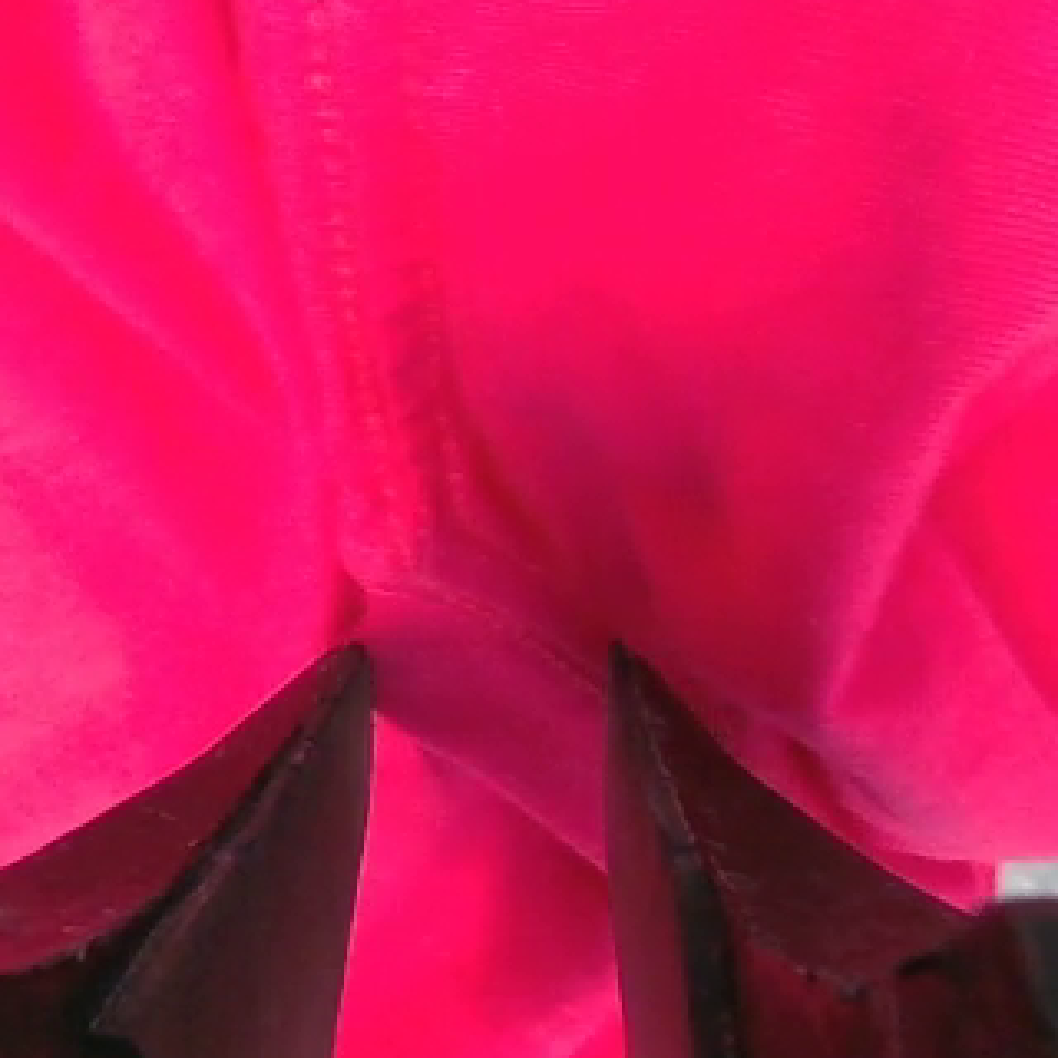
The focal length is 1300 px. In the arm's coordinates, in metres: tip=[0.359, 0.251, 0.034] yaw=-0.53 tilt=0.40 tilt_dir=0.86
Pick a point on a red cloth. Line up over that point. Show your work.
Red cloth: pixel (100, 226)
Where the gripper would land: (482, 675)
Offset right in the picture ≈ -0.036 m
Offset up in the picture ≈ 0.053 m
Picture right, in the arm's axes = (cos(yaw), sin(yaw)) = (cos(-0.53), sin(-0.53)) = (0.863, -0.506)
Picture up, in the arm's axes = (-sin(yaw), cos(yaw)) = (0.506, 0.863)
Move = offset right * picture right + offset up * picture up = -0.036 * (0.863, -0.506) + 0.053 * (0.506, 0.863) = (-0.004, 0.064) m
Goal = tip + move = (0.359, 0.251) + (-0.004, 0.064) = (0.355, 0.315) m
Distance to move = sqrt((-0.004)^2 + 0.064^2) = 0.064 m
Lined up before moving (within 0.02 m)? 0.064 >= 0.02, so no
